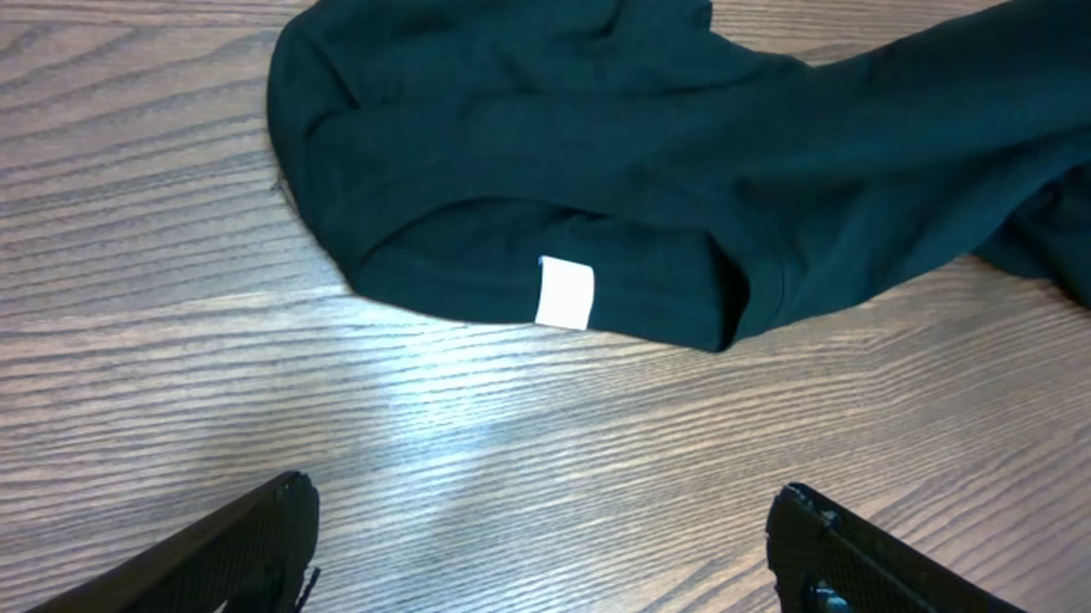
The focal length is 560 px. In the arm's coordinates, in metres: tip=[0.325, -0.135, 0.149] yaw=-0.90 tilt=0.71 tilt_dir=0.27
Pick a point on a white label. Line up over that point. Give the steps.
White label: pixel (566, 300)
Spot straight below the gripper: (428, 446)
Gap right in the picture ≈ 0.063 m
Gap up in the picture ≈ 0.069 m
Picture right, in the arm's axes = (cos(yaw), sin(yaw)) = (cos(-0.90), sin(-0.90)) = (0.622, -0.783)
Picture up, in the arm's axes = (-sin(yaw), cos(yaw)) = (0.783, 0.622)
Move = gap right × picture right + gap up × picture up = 0.063 × (0.622, -0.783) + 0.069 × (0.783, 0.622) = (0.093, -0.006) m
Goal = tip + move = (0.325, -0.135) + (0.093, -0.006) = (0.418, -0.141) m
Length of the move = √(0.093² + (-0.006)²) = 0.093 m
Already lined up (within 0.02 m)? 0.093 ≥ 0.02, so no
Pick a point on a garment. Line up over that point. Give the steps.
Garment: pixel (505, 130)
Spot straight below the gripper: (428, 446)
Gap right in the picture ≈ 0.028 m
Gap up in the picture ≈ 0.149 m
Picture right, in the arm's axes = (cos(yaw), sin(yaw)) = (cos(-0.90), sin(-0.90)) = (0.622, -0.783)
Picture up, in the arm's axes = (-sin(yaw), cos(yaw)) = (0.783, 0.622)
Move = gap right × picture right + gap up × picture up = 0.028 × (0.622, -0.783) + 0.149 × (0.783, 0.622) = (0.134, 0.071) m
Goal = tip + move = (0.325, -0.135) + (0.134, 0.071) = (0.459, -0.064) m
Length of the move = √(0.134² + 0.071²) = 0.152 m
Already lined up (within 0.02 m)? 0.152 ≥ 0.02, so no
